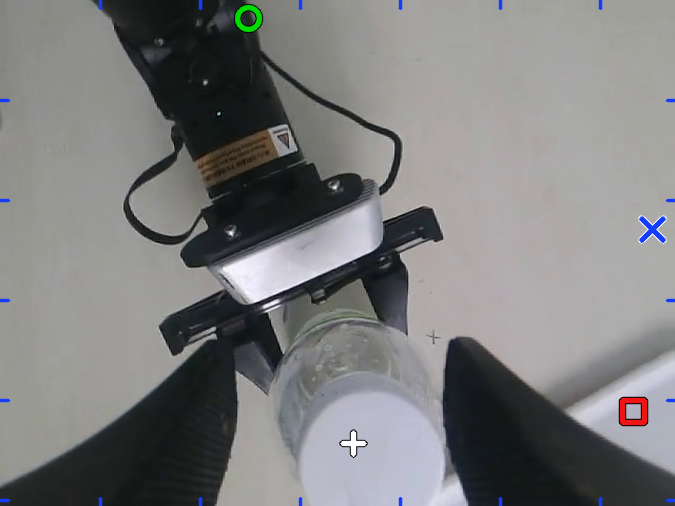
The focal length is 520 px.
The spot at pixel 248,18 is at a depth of 261 mm.
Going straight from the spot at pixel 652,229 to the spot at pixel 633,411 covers 131 mm.
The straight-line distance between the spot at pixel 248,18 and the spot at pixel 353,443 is 211 mm.
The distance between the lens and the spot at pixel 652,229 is 384 mm.
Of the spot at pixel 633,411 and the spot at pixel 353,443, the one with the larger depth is the spot at pixel 633,411.
